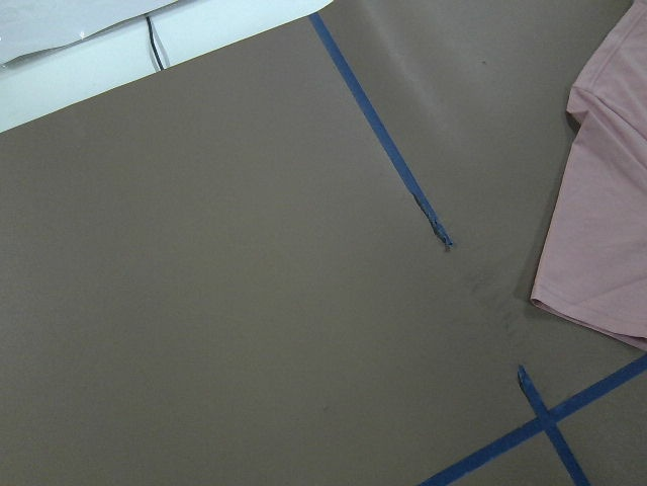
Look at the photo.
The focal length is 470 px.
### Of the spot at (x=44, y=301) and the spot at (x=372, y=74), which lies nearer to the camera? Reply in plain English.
The closer one is the spot at (x=44, y=301).

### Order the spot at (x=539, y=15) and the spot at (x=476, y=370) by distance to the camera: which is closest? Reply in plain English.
The nearer one is the spot at (x=476, y=370).

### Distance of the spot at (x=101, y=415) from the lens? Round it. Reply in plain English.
0.34 m or so.

